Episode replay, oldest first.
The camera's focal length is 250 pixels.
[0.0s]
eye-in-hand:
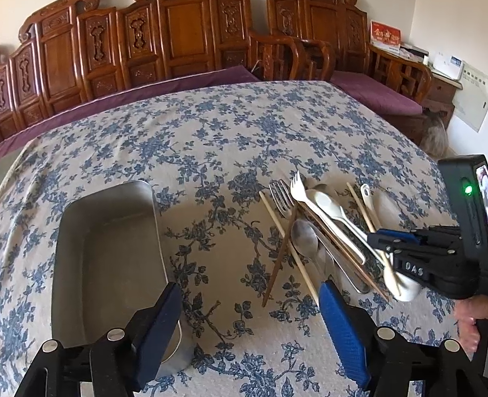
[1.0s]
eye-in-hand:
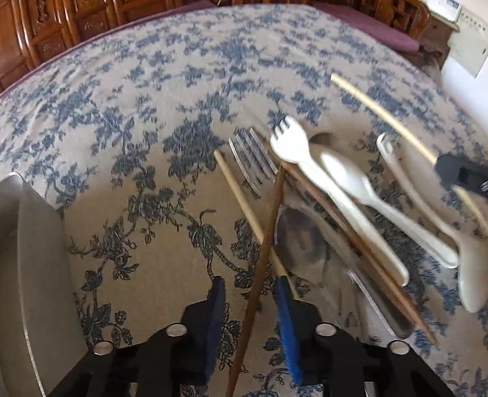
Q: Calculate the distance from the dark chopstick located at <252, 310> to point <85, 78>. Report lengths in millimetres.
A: 387
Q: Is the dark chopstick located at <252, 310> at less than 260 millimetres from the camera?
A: yes
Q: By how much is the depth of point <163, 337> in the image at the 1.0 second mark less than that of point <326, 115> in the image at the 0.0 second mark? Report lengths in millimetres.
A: 457
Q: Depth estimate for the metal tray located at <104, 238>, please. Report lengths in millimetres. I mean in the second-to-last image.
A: 276
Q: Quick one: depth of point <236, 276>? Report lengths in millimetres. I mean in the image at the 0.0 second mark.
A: 243
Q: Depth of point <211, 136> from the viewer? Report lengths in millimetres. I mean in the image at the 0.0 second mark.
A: 447
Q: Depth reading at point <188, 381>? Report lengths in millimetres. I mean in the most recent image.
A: 58
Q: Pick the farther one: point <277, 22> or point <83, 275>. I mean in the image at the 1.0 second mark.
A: point <277, 22>
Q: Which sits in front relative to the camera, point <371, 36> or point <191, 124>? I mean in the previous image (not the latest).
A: point <191, 124>
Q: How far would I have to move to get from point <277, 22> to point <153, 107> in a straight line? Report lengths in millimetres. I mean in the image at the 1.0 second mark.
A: 333
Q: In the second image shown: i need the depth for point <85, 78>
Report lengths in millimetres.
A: 286
